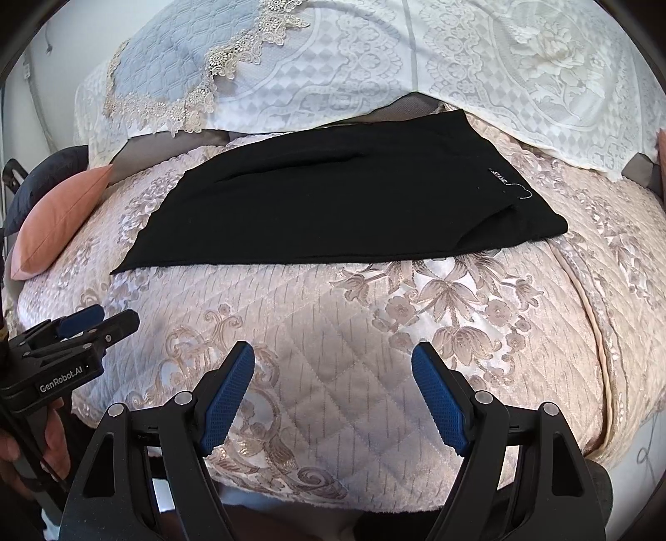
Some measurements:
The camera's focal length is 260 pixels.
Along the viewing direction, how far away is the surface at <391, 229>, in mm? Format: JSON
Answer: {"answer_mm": 226}
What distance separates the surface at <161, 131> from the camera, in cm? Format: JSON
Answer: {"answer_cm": 49.9}
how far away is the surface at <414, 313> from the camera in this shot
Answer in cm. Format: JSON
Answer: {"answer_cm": 17.8}
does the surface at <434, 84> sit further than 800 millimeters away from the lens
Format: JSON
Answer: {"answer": false}
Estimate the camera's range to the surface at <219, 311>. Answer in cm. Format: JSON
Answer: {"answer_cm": 20.4}
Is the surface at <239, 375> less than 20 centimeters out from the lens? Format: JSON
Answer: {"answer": true}
